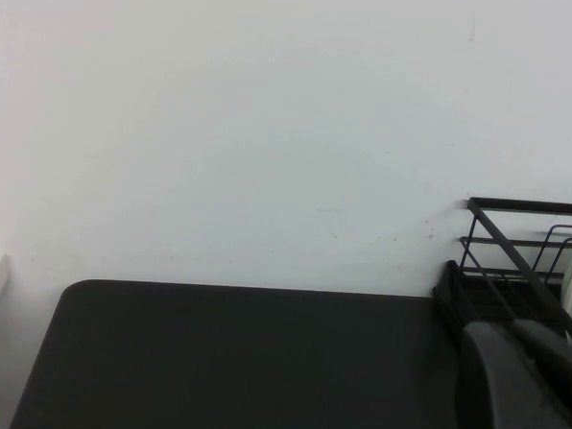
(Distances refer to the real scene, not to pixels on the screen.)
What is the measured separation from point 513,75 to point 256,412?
1.428 ft

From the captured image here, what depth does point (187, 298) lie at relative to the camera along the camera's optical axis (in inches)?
26.19

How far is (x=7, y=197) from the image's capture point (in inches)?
24.86

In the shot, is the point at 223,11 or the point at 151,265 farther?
the point at 151,265

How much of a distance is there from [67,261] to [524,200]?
21.47 inches

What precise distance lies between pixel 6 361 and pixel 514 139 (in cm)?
67.5

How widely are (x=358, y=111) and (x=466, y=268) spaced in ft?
0.852

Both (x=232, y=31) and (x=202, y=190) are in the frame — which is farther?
(x=202, y=190)

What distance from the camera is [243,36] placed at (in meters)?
0.576

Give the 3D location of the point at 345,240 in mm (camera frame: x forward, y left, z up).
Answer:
(704, -72, -32)

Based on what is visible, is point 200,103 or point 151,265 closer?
point 200,103

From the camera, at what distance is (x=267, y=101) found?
610 mm

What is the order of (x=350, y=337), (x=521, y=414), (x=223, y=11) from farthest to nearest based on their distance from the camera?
1. (x=350, y=337)
2. (x=223, y=11)
3. (x=521, y=414)

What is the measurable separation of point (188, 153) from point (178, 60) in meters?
0.099

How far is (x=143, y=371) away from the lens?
556 millimetres

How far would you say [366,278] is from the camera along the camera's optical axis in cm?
73.5

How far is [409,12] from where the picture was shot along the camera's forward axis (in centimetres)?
58.2

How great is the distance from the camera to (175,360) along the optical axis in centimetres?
57.5

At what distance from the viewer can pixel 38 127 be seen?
59.8 cm

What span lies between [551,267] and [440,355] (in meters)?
0.216

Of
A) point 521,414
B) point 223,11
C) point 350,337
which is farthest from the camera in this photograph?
point 350,337

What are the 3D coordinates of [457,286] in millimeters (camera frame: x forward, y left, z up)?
(707, -207, -87)

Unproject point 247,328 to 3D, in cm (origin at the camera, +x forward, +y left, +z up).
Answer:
(63.3, 4.3, -12.5)
